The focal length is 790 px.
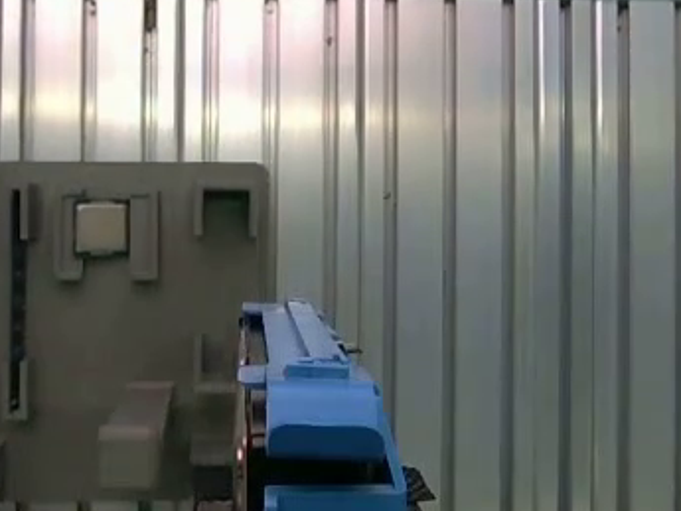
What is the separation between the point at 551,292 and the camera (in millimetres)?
543

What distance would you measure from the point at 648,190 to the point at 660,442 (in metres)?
0.170

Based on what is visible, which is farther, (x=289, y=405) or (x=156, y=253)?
(x=156, y=253)

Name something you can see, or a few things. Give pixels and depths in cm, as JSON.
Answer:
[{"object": "disk", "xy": [306, 448], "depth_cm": 12.5}]

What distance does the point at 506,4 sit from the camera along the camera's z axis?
534 millimetres

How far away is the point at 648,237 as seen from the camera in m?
0.551

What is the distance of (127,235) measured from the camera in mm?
487

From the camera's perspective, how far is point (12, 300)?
47.3 cm

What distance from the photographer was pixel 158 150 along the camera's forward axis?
0.498 metres

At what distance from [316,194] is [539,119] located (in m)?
0.159

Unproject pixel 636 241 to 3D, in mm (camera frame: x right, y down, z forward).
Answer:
(197, -10, 550)

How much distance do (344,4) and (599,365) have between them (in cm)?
29.6

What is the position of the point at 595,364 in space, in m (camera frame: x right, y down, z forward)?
(0.168, 0.072, 0.550)

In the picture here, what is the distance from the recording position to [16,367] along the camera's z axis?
0.474 m

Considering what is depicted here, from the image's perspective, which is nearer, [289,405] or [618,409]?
[289,405]

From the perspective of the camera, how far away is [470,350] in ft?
1.757

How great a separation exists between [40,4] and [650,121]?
1.364ft
